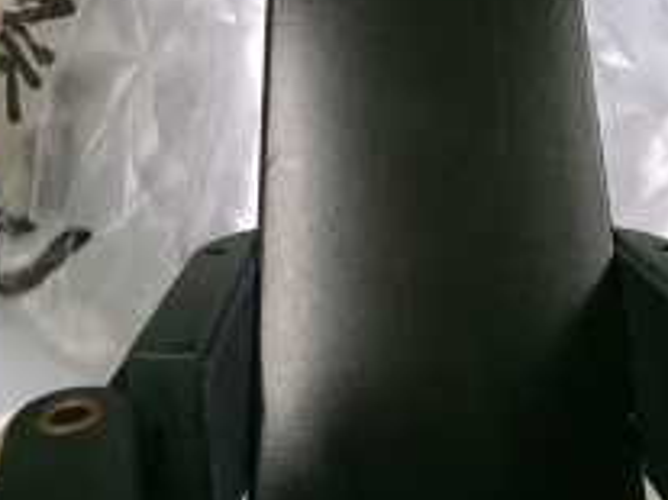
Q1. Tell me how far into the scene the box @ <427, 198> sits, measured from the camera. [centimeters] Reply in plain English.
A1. Roughly 9.3 centimeters from the viewpoint.

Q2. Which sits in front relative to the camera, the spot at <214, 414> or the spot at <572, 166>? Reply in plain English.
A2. Going with the spot at <214, 414>.

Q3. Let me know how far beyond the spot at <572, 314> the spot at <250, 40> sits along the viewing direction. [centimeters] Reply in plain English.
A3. Approximately 16.3 centimeters.

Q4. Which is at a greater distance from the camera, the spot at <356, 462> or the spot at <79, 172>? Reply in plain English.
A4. The spot at <79, 172> is farther.

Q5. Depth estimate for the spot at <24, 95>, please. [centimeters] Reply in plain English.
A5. Its depth is about 22.1 centimeters.

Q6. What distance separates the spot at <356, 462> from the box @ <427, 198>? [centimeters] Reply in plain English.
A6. Just about 3.5 centimeters.

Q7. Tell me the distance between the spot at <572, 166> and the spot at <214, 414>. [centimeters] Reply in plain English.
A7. ~5.7 centimeters

